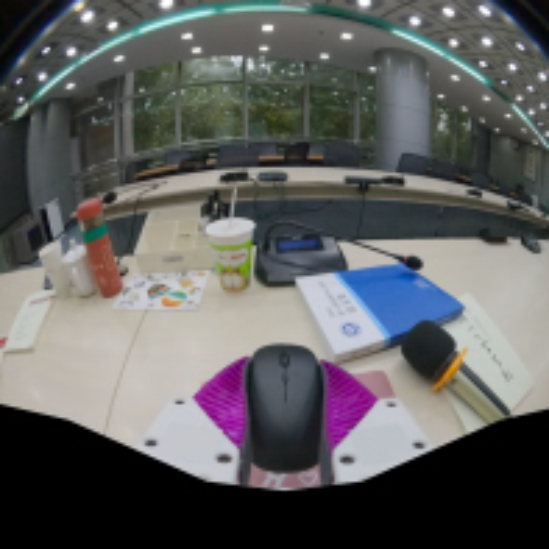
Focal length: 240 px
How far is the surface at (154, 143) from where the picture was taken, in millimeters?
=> 4096
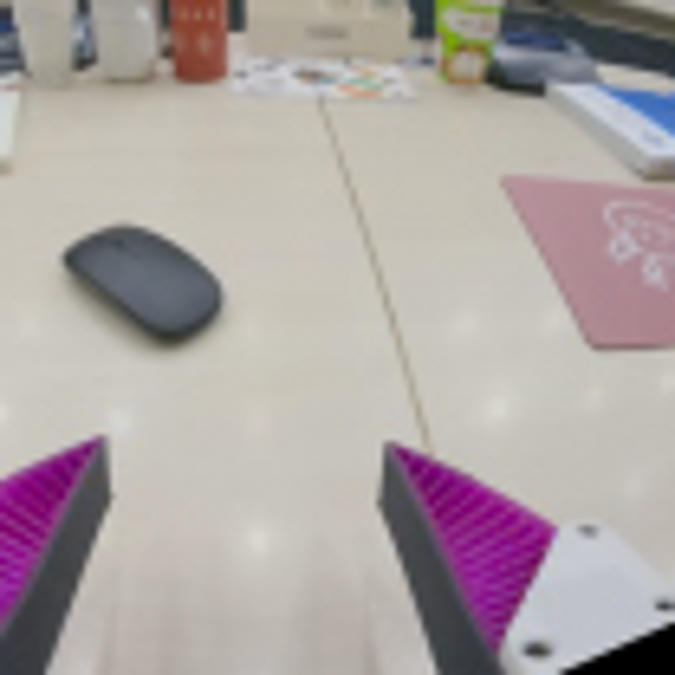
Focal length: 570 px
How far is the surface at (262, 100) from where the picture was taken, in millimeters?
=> 559
